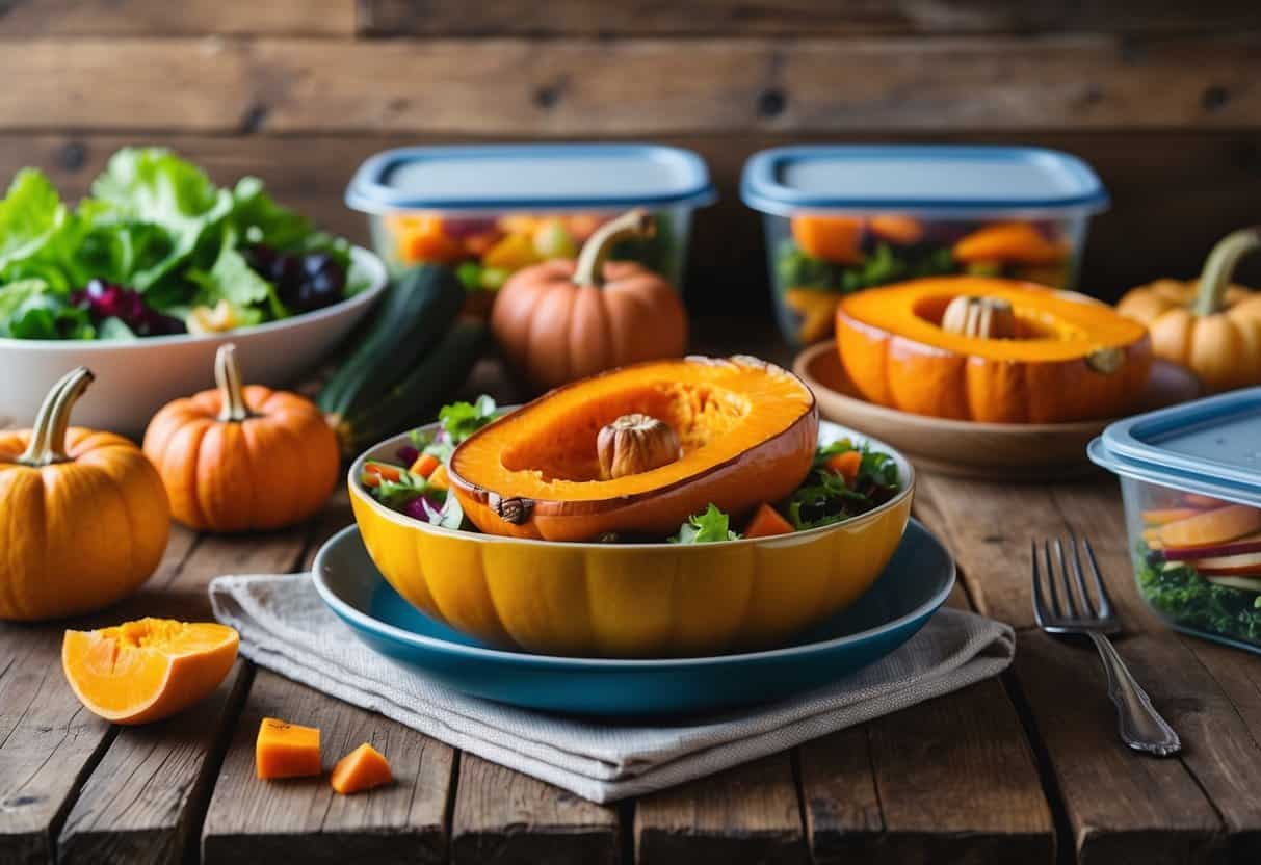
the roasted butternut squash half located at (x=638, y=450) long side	13.3 cm
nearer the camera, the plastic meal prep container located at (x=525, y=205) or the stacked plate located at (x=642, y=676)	the stacked plate
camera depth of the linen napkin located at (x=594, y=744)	76.0 cm
